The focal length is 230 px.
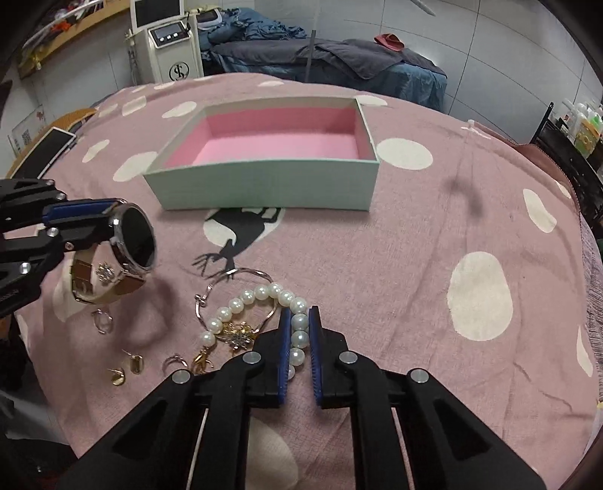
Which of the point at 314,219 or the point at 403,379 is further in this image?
the point at 314,219

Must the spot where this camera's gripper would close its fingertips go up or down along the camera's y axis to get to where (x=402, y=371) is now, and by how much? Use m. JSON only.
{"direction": "down", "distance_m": 0.029}

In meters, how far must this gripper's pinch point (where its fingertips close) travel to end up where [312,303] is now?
0.014

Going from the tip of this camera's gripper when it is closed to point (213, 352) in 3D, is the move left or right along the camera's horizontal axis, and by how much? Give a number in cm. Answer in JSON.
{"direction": "left", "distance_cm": 5.3}

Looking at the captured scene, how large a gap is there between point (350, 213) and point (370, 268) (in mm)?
52

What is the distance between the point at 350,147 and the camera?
239 millimetres

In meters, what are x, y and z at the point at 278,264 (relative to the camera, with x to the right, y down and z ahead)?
(-0.016, 0.007, 0.158)

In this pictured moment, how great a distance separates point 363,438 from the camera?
4.4 centimetres

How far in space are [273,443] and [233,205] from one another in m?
0.179

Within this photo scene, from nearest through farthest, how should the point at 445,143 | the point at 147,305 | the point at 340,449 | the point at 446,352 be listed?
the point at 340,449
the point at 446,352
the point at 147,305
the point at 445,143

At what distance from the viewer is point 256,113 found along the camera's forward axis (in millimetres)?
251

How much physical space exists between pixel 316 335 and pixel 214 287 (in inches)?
3.37

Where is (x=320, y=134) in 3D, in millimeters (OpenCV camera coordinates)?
(24, -148, 258)

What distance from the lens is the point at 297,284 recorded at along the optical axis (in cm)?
14.8

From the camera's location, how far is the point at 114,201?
101 mm

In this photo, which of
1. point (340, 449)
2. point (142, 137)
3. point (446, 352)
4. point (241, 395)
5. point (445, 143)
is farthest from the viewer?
point (142, 137)

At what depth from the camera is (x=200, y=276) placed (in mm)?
155

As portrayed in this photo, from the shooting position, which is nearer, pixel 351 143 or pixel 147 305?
pixel 147 305

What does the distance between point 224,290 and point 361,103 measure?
1.166 ft

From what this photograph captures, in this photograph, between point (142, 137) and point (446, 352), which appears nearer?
point (446, 352)

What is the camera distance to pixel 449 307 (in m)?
0.127

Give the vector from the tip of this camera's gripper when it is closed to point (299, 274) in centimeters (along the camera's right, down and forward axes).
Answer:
(-0.2, -2.3, 2.4)

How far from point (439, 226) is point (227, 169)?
0.175 metres

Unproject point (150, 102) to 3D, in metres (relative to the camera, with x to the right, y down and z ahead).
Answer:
(-0.360, -0.362, 0.375)

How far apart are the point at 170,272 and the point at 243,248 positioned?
0.061m

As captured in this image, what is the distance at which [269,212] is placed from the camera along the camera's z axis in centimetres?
18.9

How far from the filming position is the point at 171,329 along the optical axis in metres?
0.131
